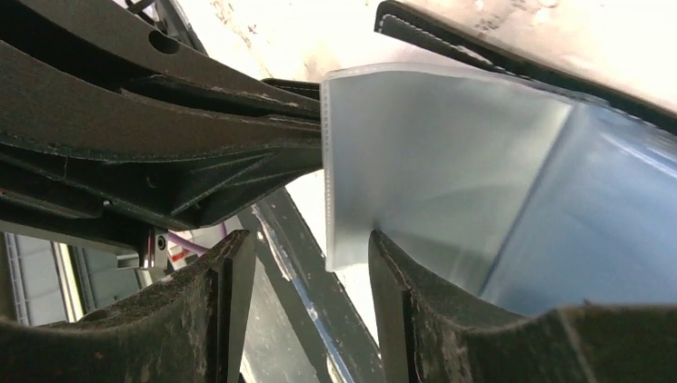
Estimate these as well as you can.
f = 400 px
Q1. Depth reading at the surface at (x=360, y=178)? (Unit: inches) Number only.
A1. 5.4

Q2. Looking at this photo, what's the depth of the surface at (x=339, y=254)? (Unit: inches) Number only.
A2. 6.3

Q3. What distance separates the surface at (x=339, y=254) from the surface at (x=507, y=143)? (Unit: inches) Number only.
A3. 3.1

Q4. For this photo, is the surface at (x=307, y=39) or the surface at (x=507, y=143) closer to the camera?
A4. surface at (x=507, y=143)

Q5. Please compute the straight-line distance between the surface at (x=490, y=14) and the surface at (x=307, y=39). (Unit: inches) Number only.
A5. 4.0

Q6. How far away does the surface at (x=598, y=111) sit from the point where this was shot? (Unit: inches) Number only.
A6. 3.4

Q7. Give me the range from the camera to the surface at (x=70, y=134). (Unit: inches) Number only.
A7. 3.6

